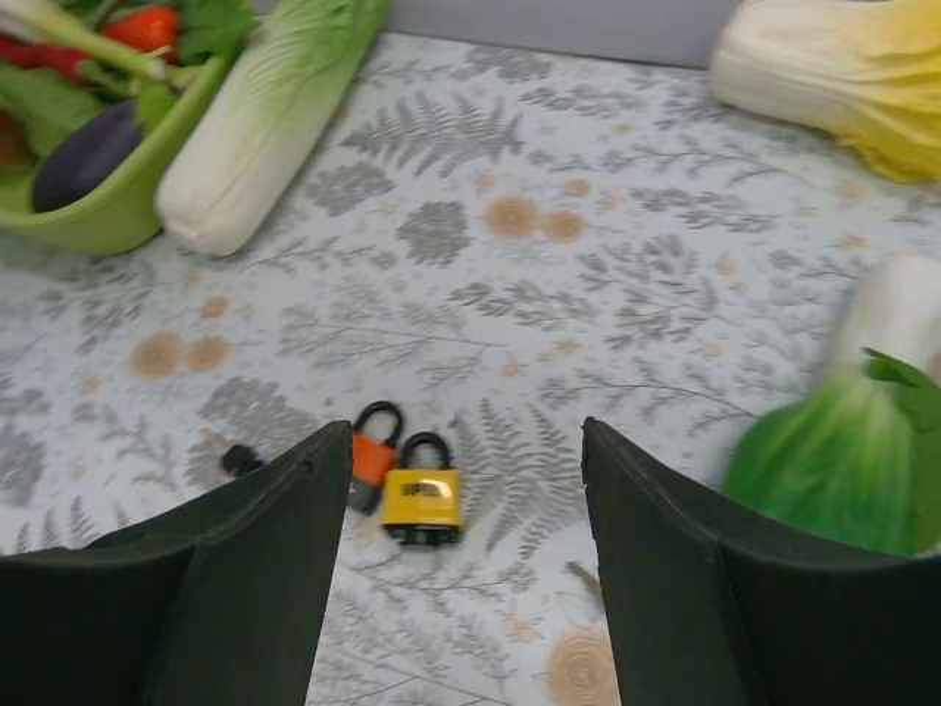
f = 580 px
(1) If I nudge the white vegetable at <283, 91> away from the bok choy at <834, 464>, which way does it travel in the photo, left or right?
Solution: Left.
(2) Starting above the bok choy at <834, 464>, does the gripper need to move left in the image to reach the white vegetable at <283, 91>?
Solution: Yes.
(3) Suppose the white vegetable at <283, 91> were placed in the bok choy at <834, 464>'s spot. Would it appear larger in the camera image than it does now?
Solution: Yes.
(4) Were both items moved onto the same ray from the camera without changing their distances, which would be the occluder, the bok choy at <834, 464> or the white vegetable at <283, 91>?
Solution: The bok choy.
